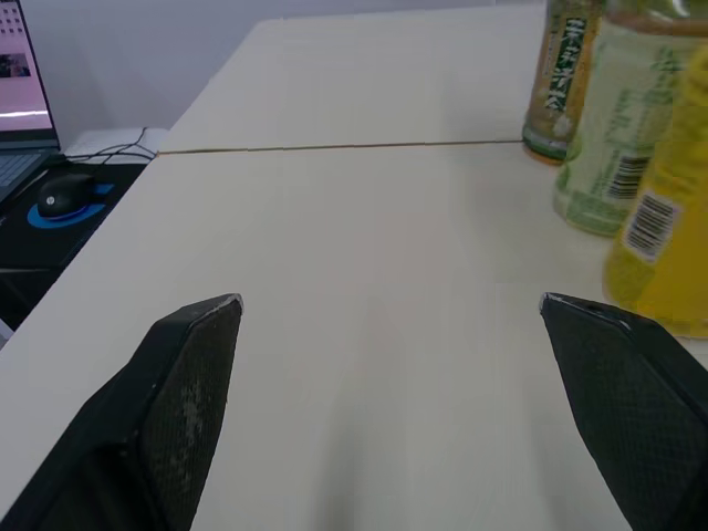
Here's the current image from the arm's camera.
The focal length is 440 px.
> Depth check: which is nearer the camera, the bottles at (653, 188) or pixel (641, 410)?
Pixel (641, 410)
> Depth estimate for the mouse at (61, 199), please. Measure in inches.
25.7 in
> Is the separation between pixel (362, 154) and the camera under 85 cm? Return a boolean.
True
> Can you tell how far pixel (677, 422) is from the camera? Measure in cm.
6.1 cm
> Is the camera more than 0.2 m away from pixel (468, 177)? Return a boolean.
True
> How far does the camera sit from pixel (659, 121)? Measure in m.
0.203 m
